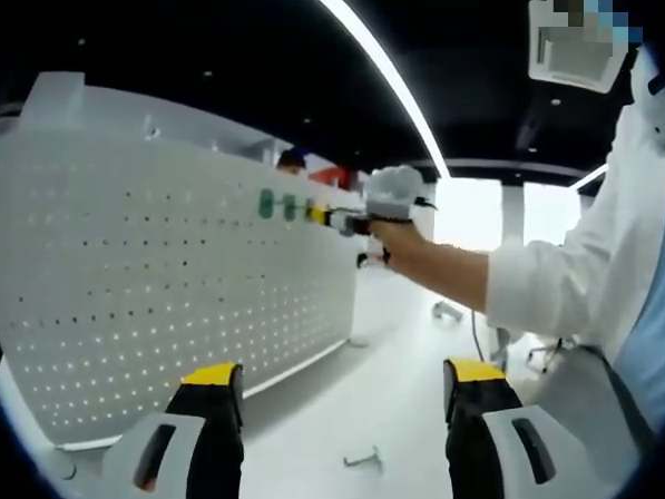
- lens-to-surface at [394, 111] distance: 9.6 ft
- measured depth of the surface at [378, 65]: 5.2 ft
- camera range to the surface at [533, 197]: 11.9 ft
